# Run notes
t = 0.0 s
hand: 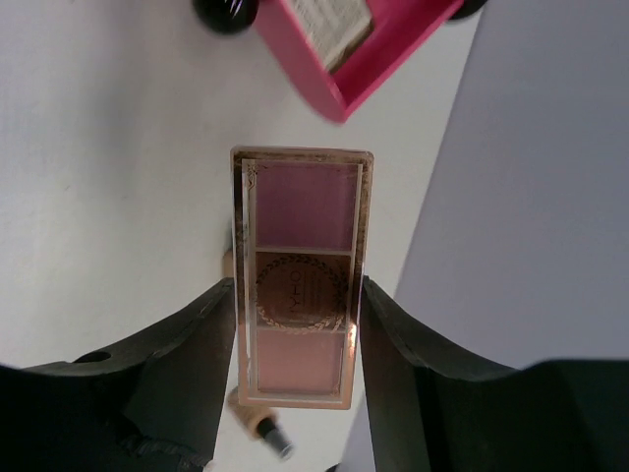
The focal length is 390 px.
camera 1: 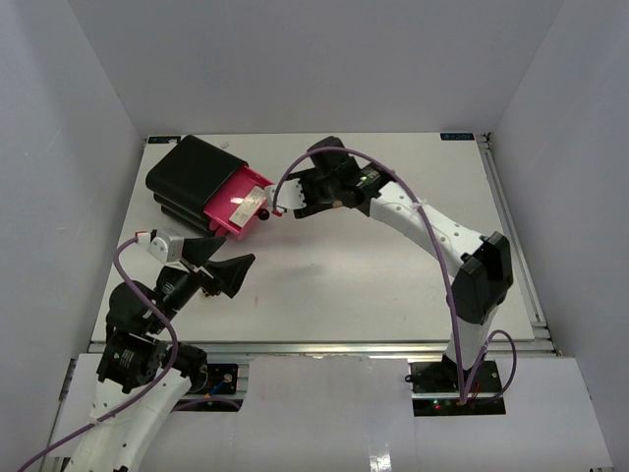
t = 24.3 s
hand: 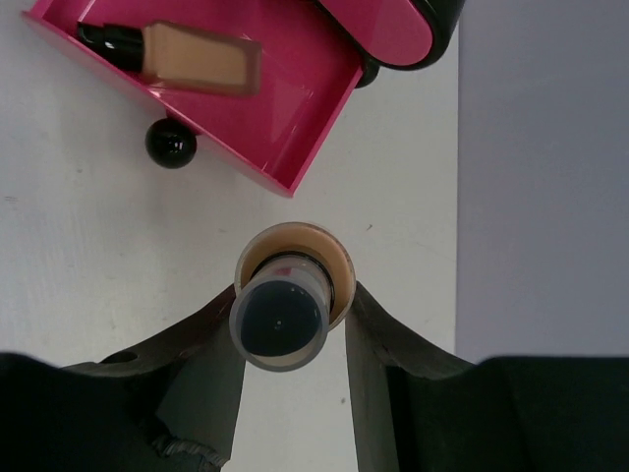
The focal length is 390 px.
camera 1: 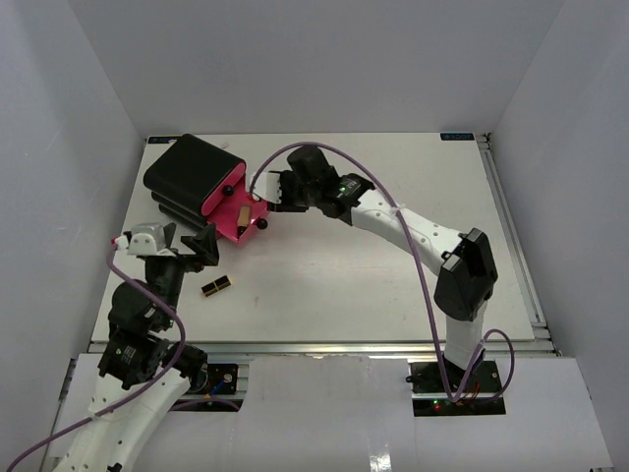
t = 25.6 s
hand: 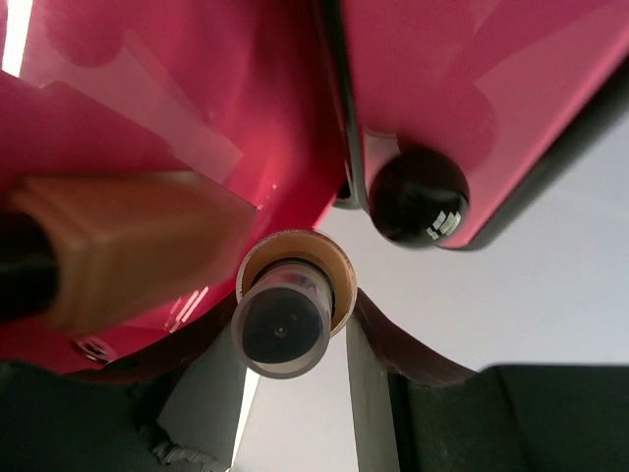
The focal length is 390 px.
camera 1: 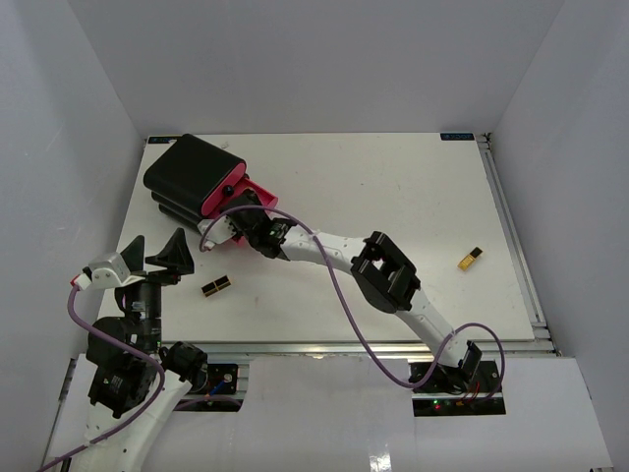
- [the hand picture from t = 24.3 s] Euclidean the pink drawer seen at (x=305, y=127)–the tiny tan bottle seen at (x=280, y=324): 22.8 centimetres
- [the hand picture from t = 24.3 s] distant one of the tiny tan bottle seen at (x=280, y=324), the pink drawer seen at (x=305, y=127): the pink drawer
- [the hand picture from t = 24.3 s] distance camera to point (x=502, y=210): 49.0 centimetres
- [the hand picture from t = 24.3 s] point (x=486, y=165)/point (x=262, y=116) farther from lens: point (x=486, y=165)
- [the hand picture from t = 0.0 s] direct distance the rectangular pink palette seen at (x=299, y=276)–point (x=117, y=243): 23.0 centimetres
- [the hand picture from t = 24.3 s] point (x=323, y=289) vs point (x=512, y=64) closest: point (x=323, y=289)
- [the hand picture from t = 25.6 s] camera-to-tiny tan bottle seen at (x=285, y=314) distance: 8.3 centimetres
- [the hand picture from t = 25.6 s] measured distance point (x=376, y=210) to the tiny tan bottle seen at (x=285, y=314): 5.4 centimetres
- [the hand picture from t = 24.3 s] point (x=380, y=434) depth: 6.2 centimetres
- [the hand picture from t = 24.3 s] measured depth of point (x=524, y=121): 45.3 centimetres
